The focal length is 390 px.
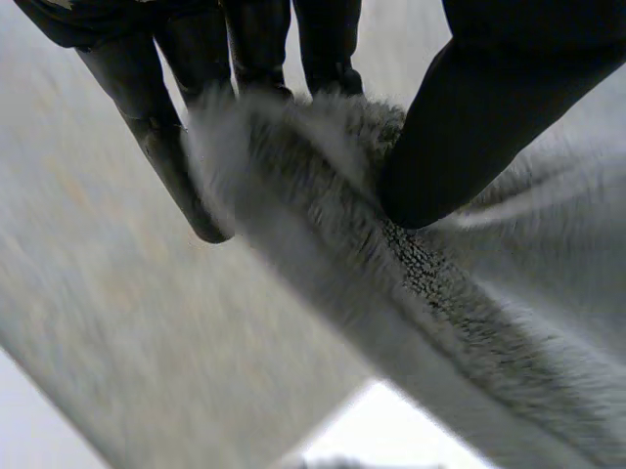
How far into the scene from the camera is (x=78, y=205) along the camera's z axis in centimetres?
60.3

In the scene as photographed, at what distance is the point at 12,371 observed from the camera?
572 mm

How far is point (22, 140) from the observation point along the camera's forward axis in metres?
0.587

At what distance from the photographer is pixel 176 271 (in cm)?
63.5

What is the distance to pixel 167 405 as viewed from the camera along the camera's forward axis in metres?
0.629

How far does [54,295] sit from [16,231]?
0.374 ft

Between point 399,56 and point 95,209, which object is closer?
point 95,209

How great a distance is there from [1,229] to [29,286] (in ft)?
0.320

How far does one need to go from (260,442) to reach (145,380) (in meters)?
0.226

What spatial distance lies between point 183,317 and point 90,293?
14.7cm

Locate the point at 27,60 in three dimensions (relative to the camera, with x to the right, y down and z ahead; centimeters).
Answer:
(-44.3, -27.6, 58.9)

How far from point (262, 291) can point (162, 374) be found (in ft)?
0.691

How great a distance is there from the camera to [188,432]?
638 millimetres

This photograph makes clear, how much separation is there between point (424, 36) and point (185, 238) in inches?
24.04

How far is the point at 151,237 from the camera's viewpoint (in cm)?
62.5

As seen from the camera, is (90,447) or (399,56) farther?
(399,56)

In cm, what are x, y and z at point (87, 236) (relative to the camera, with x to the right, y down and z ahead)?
(-35.9, -0.1, 60.4)

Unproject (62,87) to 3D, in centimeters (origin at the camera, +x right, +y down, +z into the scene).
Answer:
(-39.7, -23.8, 60.0)

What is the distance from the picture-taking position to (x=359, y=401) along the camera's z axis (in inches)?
25.67

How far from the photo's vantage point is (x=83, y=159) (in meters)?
0.606
